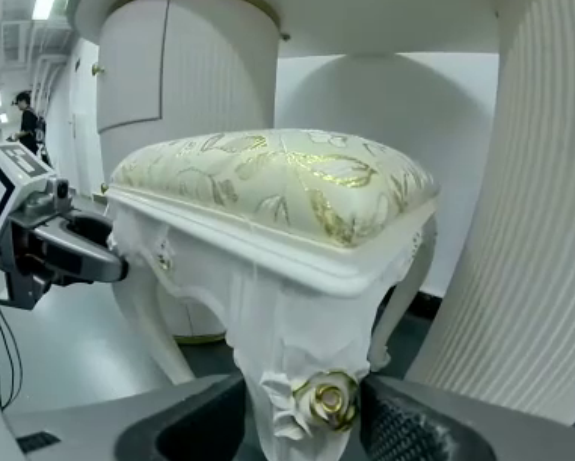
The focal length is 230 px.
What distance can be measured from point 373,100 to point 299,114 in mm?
234

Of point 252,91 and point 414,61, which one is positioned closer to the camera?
point 252,91

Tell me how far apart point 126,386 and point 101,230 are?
1.227 ft

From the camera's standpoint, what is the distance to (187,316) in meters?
0.455

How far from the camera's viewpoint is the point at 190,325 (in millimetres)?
462

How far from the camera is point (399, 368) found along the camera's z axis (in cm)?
42.1

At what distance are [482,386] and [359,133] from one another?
627 millimetres

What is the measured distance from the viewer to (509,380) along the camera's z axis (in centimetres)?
14.8

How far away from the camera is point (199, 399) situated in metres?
0.072

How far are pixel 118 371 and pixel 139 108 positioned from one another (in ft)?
1.738

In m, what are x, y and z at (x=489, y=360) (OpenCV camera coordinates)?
(0.225, 0.139, 0.174)

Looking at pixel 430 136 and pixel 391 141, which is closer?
pixel 430 136

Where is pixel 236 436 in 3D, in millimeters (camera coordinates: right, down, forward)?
(-28, 98, 85)

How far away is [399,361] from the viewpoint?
1.433 feet

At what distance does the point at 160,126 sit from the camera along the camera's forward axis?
0.338 m

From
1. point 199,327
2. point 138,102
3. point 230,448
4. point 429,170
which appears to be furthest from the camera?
point 429,170

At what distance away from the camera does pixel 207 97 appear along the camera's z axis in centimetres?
35.3

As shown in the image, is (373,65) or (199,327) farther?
(373,65)

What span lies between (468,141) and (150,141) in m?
0.670

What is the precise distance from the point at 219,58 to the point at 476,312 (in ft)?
1.709

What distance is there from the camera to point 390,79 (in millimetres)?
530

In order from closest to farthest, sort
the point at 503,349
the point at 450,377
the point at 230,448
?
1. the point at 230,448
2. the point at 503,349
3. the point at 450,377

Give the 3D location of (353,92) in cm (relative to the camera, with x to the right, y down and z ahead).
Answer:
(17.8, -39.1, 59.2)
